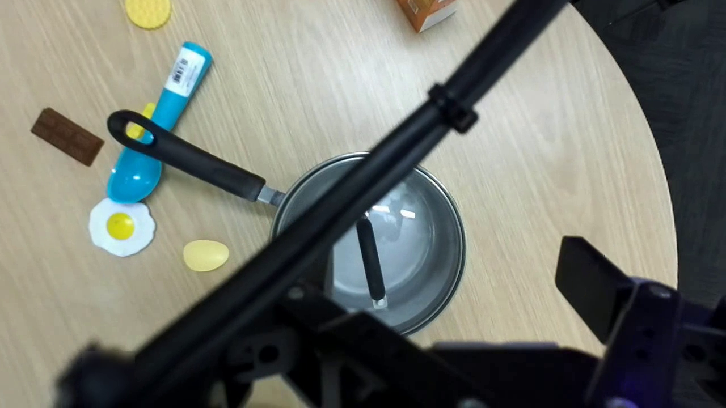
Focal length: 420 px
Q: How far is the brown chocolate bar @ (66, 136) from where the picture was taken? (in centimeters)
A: Roughly 43.6 centimeters.
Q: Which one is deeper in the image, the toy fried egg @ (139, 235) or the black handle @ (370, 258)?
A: The more distant is the toy fried egg.
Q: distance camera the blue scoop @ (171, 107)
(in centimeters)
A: 41.9 centimeters, roughly.
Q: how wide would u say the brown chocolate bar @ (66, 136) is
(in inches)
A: It measures about 1.3 inches.
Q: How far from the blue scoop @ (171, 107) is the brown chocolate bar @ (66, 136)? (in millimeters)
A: Straight line: 121 millimeters.
